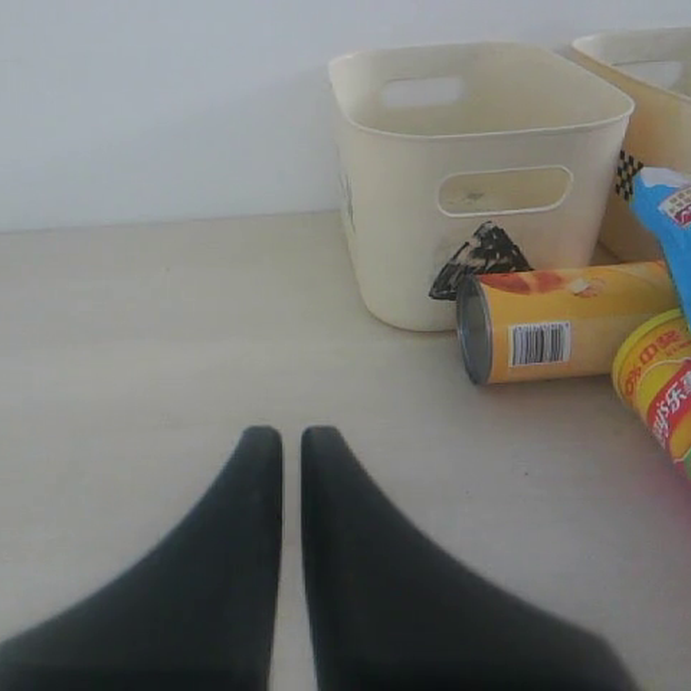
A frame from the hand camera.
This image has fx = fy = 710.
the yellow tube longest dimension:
11.3 cm
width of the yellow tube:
6.4 cm
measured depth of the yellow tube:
40.3 cm
